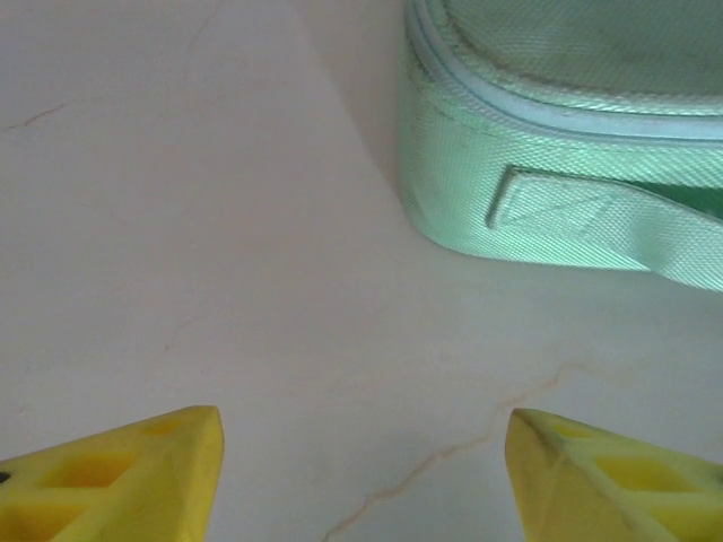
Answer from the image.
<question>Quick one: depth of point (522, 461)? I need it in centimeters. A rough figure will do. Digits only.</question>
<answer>9</answer>
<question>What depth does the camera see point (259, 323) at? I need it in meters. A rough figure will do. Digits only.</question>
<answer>0.18</answer>
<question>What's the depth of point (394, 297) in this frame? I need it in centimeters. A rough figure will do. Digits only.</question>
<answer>18</answer>
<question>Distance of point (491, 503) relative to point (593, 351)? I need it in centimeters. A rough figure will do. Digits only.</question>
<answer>7</answer>
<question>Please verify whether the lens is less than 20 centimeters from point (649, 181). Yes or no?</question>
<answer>Yes</answer>
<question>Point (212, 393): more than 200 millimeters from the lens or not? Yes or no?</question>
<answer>No</answer>
